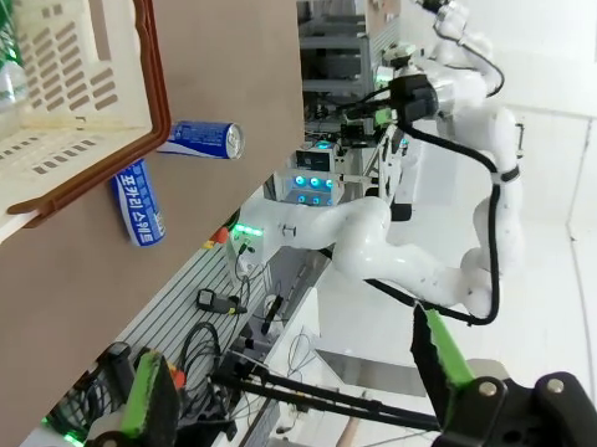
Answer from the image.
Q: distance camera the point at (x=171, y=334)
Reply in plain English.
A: The point at (x=171, y=334) has a depth from the camera of 1010 mm.
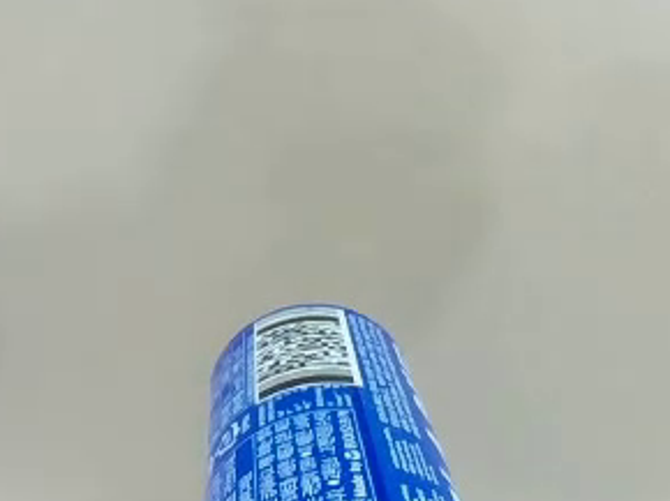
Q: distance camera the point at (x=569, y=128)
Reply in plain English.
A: The point at (x=569, y=128) has a depth from the camera of 327 mm.
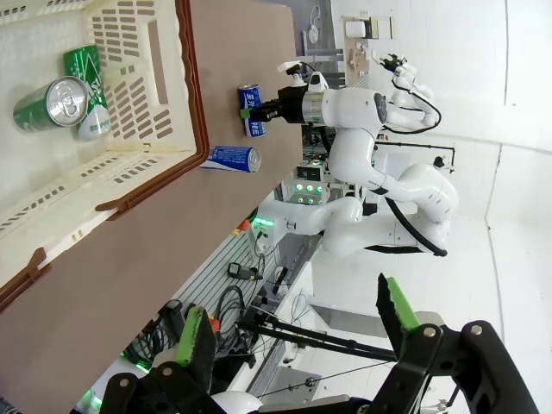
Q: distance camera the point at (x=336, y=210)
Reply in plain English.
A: The point at (x=336, y=210) has a depth from the camera of 1106 mm.
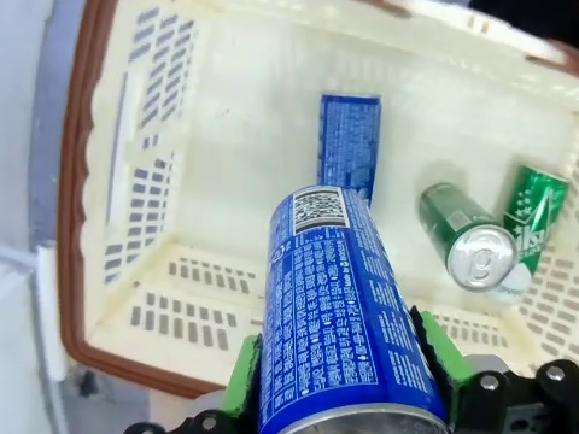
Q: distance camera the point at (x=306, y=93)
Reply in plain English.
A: The point at (x=306, y=93) has a depth from the camera of 385 mm.
